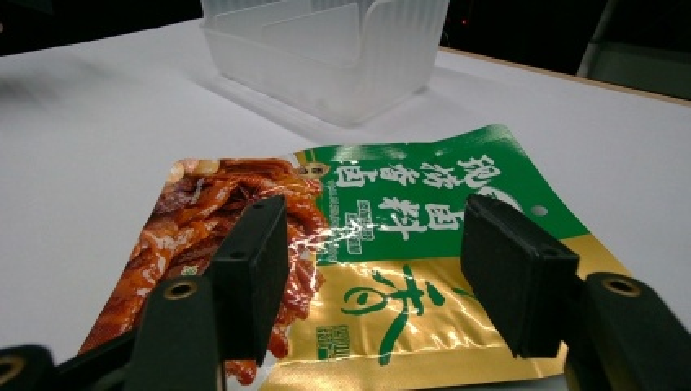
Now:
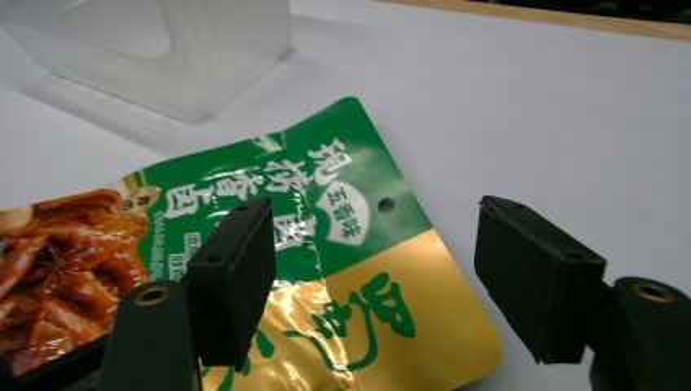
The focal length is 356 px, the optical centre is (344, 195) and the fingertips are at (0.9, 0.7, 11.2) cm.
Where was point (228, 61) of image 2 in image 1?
[387, 84]
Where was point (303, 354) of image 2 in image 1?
[471, 309]
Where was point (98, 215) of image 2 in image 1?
[278, 174]
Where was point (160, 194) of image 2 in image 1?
[330, 168]
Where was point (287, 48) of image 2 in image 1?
[422, 86]
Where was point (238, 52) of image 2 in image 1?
[394, 79]
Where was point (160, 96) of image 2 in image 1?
[325, 100]
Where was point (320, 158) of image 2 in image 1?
[469, 168]
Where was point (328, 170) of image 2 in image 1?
[478, 177]
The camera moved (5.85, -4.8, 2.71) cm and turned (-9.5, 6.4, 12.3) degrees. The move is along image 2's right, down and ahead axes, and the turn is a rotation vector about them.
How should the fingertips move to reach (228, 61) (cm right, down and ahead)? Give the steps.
Same point in image 1: (387, 84)
Lens distortion: small
Corrected for the turn = (387, 84) rotated by (9.5, -6.4, -12.3) degrees = (316, 13)
Disparity in x = 316 − 228 = 88 px
Pixels from centre = 316 − 344 = -28 px
Depth = (focal length × move right − pixels from centre × move ahead) ÷ disparity = (356 × 5.85 − (-28) × 2.71) ÷ 88 = (2082.6 − (-75.88)) ÷ 88 = 2158.48 ÷ 88 = 24.5 cm
Right of the camera = (x − centre x) × depth ÷ focal length = (228 − 344) × 24.5 ÷ 356 = -8.0 cm
Down from the camera = (y − centre y) × depth ÷ focal length = (61 − 195) × 24.5 ÷ 356 = -9.2 cm
Offset = (right, down, depth) − fingertips = (-8.0, -9.2, 24.5) − (0.9, 0.7, 11.2) = (-8.9, -9.9, 13.3) cm
Would closing now pinch that exact spot? no
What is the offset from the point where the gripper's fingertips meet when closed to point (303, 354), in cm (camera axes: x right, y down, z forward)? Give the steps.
Same point in image 1: (471, 309)
Lens distortion: small
Corrected for the turn = (471, 309) rotated by (9.5, -6.4, -12.3) degrees = (438, 221)
Disparity in x = 438 − 303 = 135 px
Pixels from centre = 438 − 344 = 94 px
Depth = (focal length × move right − pixels from centre × move ahead) ÷ disparity = (356 × 5.85 − 94 × 2.71) ÷ 135 = (2082.6 − 254.74) ÷ 135 = 1827.86 ÷ 135 = 13.5 cm
Right of the camera = (x − centre x) × depth ÷ focal length = (303 − 344) × 13.5 ÷ 356 = -1.6 cm
Down from the camera = (y − centre y) × depth ÷ focal length = (354 − 195) × 13.5 ÷ 356 = 6.0 cm
Offset = (right, down, depth) − fingertips = (-1.6, 6.0, 13.5) − (0.9, 0.7, 11.2) = (-2.5, 5.3, 2.3) cm
Would closing now pinch that exact spot? no
